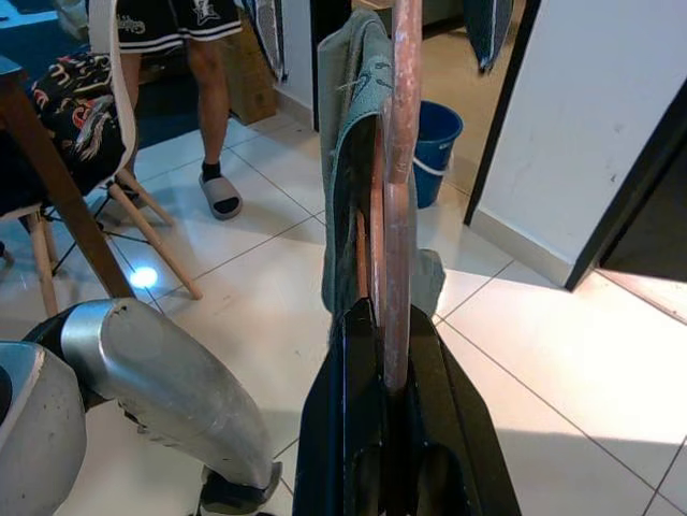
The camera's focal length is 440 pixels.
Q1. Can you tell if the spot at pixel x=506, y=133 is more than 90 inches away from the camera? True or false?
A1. false

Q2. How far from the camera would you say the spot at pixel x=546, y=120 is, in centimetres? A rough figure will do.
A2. approx. 101 centimetres

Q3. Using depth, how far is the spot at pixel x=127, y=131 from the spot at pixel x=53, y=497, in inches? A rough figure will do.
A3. approx. 31 inches

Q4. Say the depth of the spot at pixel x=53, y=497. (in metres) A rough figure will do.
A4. approx. 0.27 metres

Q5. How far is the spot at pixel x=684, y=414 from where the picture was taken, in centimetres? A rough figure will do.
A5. approx. 92 centimetres

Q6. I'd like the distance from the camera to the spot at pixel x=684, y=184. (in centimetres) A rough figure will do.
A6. approx. 95 centimetres

